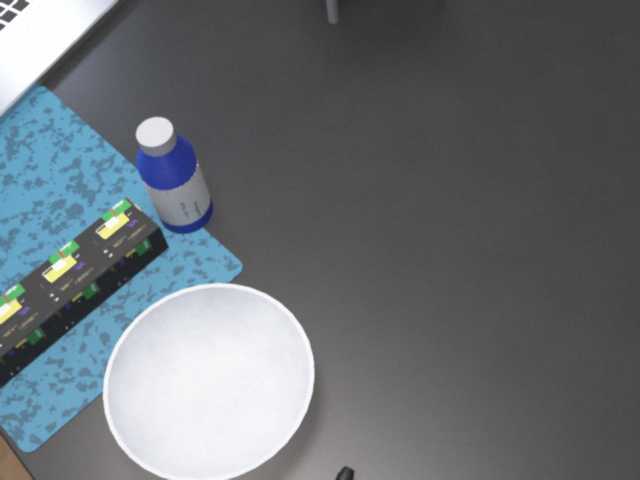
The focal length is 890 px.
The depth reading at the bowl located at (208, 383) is 72.0 cm.
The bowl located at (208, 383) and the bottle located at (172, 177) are 17.1 cm apart.
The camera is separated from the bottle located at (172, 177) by 73.1 cm.
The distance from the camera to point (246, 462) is 66.1 cm.
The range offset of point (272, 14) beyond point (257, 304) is 22.5 cm.
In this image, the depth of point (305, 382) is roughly 67.7 cm.
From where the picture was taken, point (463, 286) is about 74.9 cm away.
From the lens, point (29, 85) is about 90.0 cm away.
